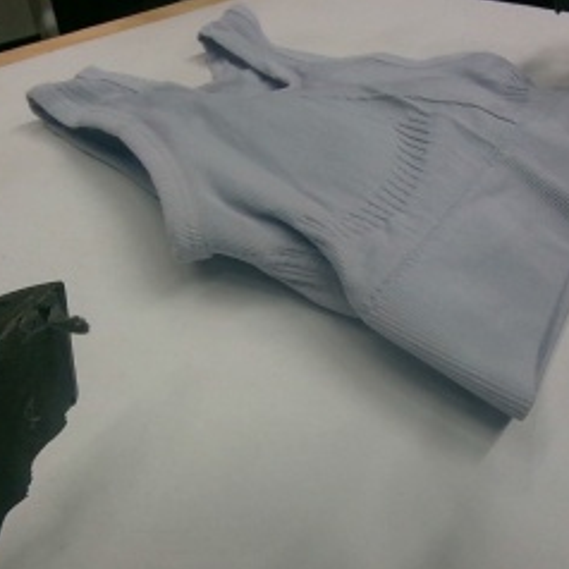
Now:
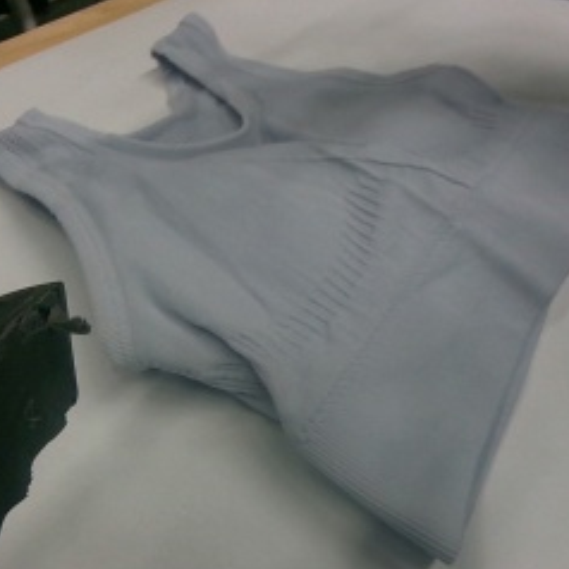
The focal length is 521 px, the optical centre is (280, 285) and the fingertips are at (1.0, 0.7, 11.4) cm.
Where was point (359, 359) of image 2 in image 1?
[421, 248]
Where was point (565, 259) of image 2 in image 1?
out of view
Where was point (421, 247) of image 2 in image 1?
[471, 169]
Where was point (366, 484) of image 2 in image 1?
[437, 345]
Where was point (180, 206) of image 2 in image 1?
[240, 126]
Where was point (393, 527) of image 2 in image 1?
[462, 384]
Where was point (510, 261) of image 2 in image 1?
[557, 187]
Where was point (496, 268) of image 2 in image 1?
[543, 194]
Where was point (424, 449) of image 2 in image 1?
[488, 326]
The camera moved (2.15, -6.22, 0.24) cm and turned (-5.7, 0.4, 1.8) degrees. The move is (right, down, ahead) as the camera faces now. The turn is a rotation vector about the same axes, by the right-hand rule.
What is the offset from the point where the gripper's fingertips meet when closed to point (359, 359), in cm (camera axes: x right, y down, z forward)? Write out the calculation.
In image 1: (421, 248)
Lens distortion: small
With the camera's turn undone = (421, 248) rotated by (5.7, -0.4, -1.8) degrees = (417, 191)
Shift in y = 191 - 359 = -168 px
Pixels from centre = 191 - 285 = -94 px
Depth = (focal length * move down - pixels from centre * move ahead) / shift = (521 * (-6.22) - (-94) * 0.24) / (-168) = (-3240.62 - (-22.56)) / (-168) = -3218.06 / (-168) = 19.2 cm
Right of the camera = (x - centre x) * depth / focal length = (359 - 280) * 19.2 / 521 = 2.9 cm
Down from the camera = (y - centre y) * depth / focal length = (359 - 285) * 19.2 / 521 = 2.7 cm
From the fingertips = (right, down, depth) - fingertips = (2.9, 2.7, 19.2) - (1.0, 0.7, 11.4) = (1.9, 2.0, 7.8) cm
Between the fingers? no
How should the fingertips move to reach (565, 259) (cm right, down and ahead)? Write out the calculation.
In image 1: out of view, so can't triangulate
Estimated depth ≈ 23.3 cm
Right of the camera ≈ 12.9 cm
Down from the camera ≈ -1.2 cm
From the fingertips = (right, down, depth) - fingertips = (12.9, -1.2, 23.3) - (1.0, 0.7, 11.4) = (11.9, -1.9, 11.9) cm
Between the fingers? no
